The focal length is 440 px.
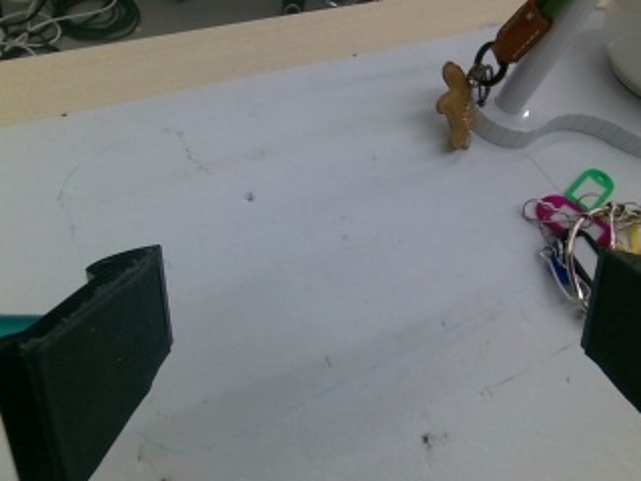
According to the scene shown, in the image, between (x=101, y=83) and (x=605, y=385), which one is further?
(x=101, y=83)

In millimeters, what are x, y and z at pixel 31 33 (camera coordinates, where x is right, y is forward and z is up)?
(-761, 1157, 546)

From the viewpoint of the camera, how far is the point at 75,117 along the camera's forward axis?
0.261m

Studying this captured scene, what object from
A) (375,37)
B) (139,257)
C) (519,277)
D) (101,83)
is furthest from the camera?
(375,37)

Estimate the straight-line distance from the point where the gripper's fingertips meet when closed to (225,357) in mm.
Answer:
119

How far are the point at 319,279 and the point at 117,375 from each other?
16.4 cm

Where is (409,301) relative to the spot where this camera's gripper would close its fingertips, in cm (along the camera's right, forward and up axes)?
(3.5, 11.9, -2.5)

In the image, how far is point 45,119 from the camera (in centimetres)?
25.8

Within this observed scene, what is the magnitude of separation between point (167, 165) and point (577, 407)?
0.257 meters

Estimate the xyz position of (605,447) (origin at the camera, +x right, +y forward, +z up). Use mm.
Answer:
(140, 208, -102)

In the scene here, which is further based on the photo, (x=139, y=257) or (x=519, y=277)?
(x=519, y=277)

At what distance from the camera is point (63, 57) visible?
29.8 cm

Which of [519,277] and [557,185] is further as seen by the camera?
[557,185]

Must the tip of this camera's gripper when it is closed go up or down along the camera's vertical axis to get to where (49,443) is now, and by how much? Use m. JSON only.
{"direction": "down", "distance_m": 0.019}

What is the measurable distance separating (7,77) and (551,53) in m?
0.339

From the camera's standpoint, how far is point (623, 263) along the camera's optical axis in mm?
82

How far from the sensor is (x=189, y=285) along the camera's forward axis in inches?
8.69

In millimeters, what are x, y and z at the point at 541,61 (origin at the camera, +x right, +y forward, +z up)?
(136, 261, 110)

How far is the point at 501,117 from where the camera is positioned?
0.960 ft

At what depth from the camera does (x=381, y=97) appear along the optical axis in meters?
0.305

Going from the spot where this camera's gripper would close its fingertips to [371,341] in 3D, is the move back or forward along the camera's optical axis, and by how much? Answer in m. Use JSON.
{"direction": "forward", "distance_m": 0.106}

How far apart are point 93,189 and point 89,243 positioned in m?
0.034

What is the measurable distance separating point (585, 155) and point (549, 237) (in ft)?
0.288

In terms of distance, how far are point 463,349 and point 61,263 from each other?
20.8 centimetres

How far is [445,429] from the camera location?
20.3 centimetres

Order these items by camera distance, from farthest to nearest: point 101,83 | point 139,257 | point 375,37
point 375,37, point 101,83, point 139,257

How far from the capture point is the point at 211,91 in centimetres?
28.6
